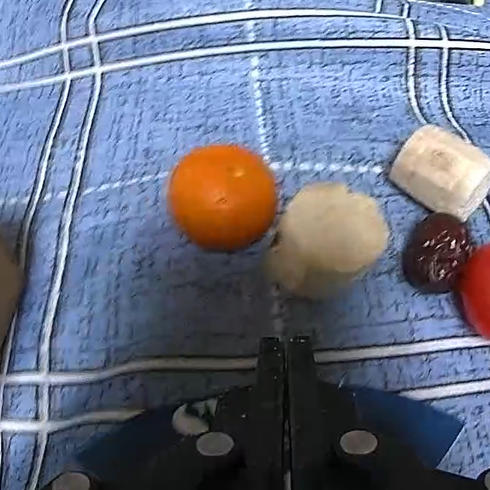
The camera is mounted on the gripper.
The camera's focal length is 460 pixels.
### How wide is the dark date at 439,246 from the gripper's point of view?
0.019 meters

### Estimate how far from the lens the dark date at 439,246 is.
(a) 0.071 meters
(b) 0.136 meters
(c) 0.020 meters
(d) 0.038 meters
(b) 0.136 meters

